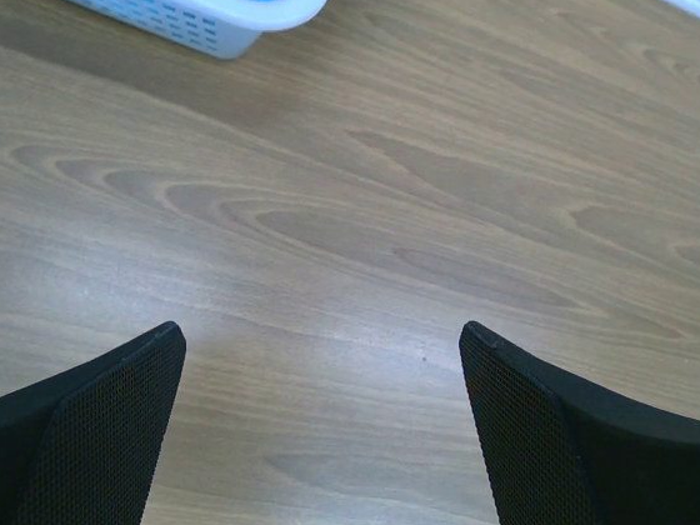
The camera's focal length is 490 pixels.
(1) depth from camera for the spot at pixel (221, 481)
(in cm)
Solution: The depth of the spot at pixel (221, 481) is 28.2 centimetres.
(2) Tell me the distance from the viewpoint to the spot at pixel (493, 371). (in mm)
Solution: Looking through the camera, the spot at pixel (493, 371) is about 121 millimetres away.
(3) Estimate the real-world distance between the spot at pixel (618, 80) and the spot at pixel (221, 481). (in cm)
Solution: A string stretched from the spot at pixel (618, 80) to the spot at pixel (221, 481) would measure 44.2 centimetres.
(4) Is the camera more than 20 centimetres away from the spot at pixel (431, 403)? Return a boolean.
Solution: True
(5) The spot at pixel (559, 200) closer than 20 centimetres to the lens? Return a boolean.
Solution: False
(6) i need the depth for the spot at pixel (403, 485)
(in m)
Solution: The estimated depth of the spot at pixel (403, 485) from the camera is 0.314 metres.
